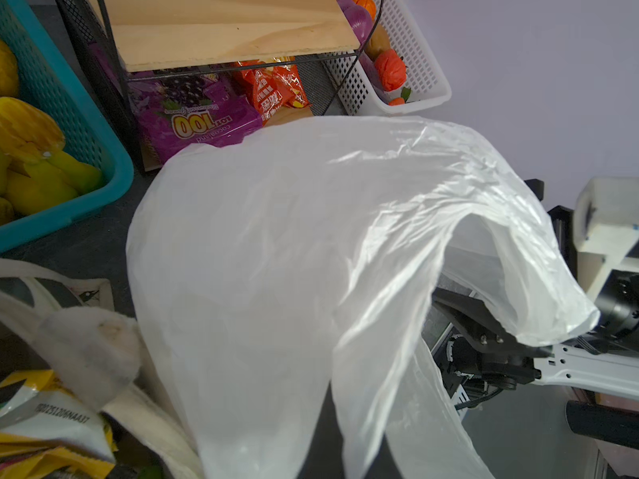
From where this photo was taken, how far away is the purple pack seen at column 187, row 112, in cm? Answer: roughly 34.1 cm
I'd like the distance from the camera to the spot at pixel column 169, row 147. Answer in cm. Answer: roughly 31.6 cm
The spot at pixel column 278, row 119: how much farther than the spot at pixel column 28, row 391, in cm? Answer: roughly 31.4 cm
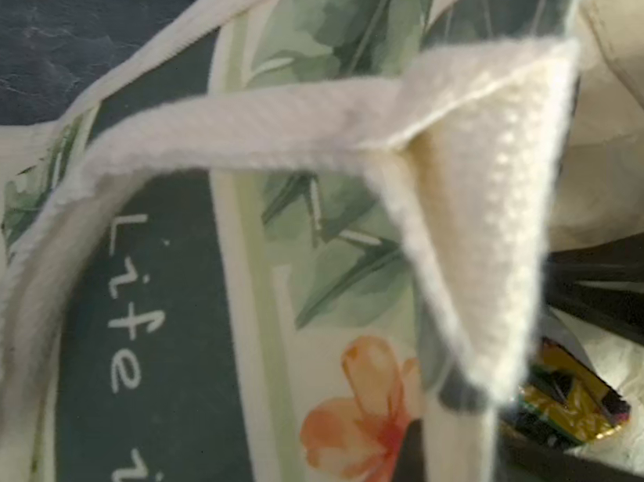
From where this photo was taken, how far away is the spot at pixel column 274, row 12, in cm? Answer: roughly 11.6 cm
I'd like the distance from the camera to the spot at pixel column 608, row 323. Answer in cm. Answer: roughly 18.2 cm
The spot at pixel column 113, row 401: how much farther than the spot at pixel column 478, row 467, in cm? Answer: roughly 10.1 cm
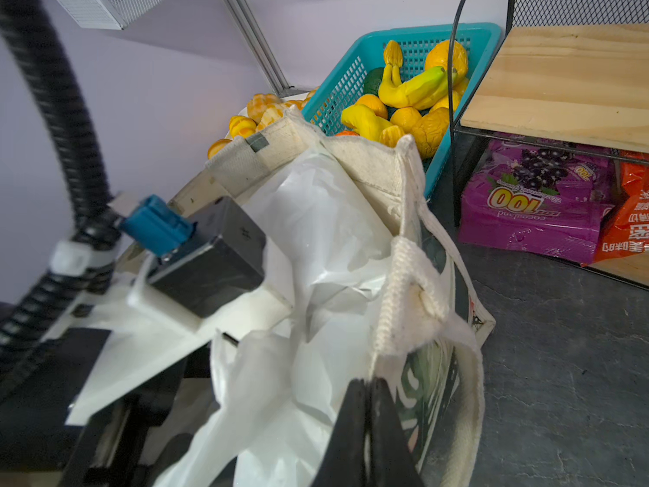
From where this photo was taken, how far away is the spot at pixel column 491, row 233, in cm? Answer: roughly 29.9 cm
I'd like the distance from the camera to the spot at pixel column 163, row 298. Answer in cm. Answer: roughly 11.3 cm
The spot at pixel column 347, row 2: how much farther than the spot at pixel column 395, row 370, in cm? Answer: roughly 43.3 cm
